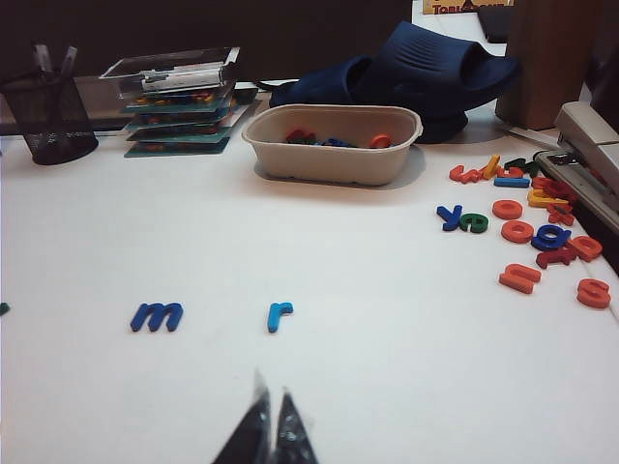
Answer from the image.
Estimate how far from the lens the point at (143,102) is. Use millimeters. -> 591 millimeters
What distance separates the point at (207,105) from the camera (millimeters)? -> 571 millimeters
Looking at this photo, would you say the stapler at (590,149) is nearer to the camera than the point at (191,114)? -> Yes
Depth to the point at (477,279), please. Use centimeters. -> 33.0 centimeters
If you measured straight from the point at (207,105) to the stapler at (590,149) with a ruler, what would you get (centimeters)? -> 43.2 centimeters
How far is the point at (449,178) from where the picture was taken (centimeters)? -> 45.4 centimeters
